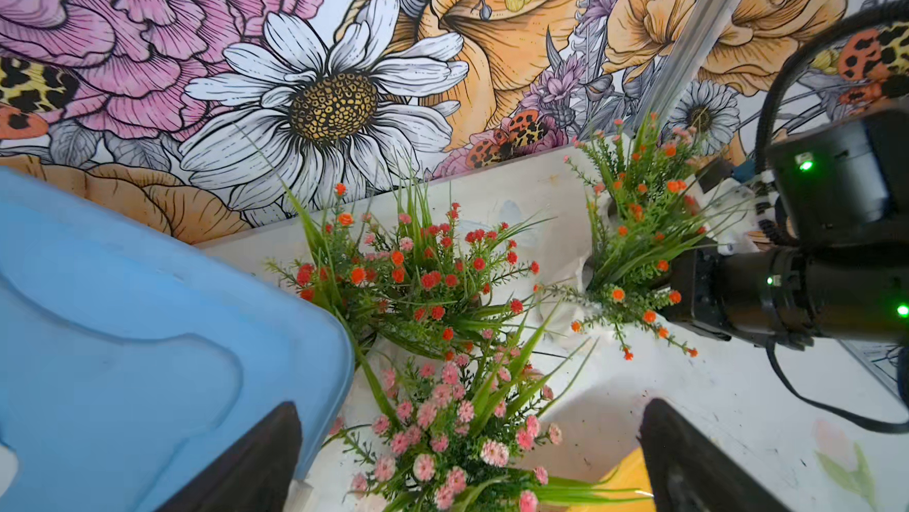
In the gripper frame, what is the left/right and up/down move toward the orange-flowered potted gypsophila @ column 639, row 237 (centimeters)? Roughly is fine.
right by 15 centimeters; down by 6 centimeters
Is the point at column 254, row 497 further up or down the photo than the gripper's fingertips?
down
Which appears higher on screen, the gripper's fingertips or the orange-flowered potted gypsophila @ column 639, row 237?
the orange-flowered potted gypsophila @ column 639, row 237
